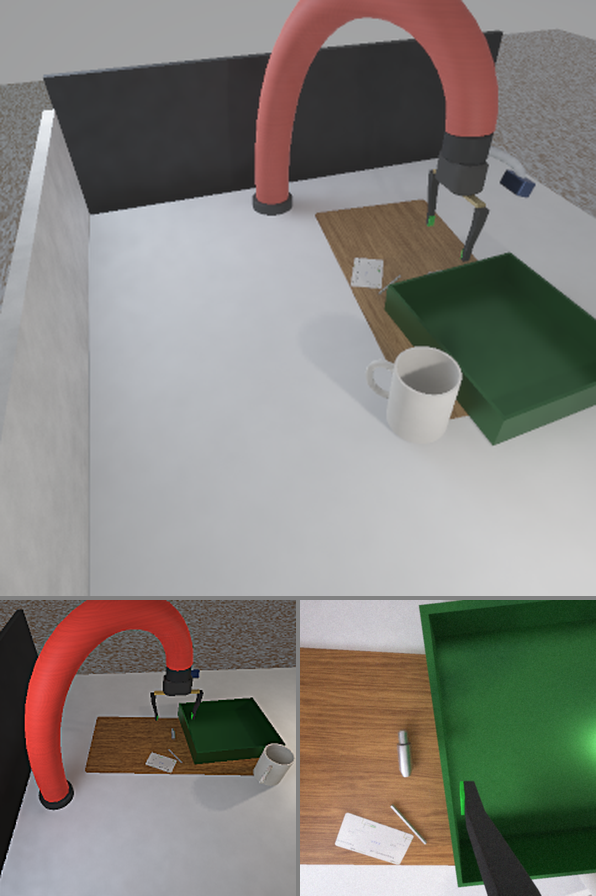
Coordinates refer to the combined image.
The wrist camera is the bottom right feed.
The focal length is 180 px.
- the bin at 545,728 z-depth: 18.4 centimetres.
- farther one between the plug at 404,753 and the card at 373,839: The card.
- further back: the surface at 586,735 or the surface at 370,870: The surface at 370,870.
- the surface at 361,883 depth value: 25.9 centimetres.
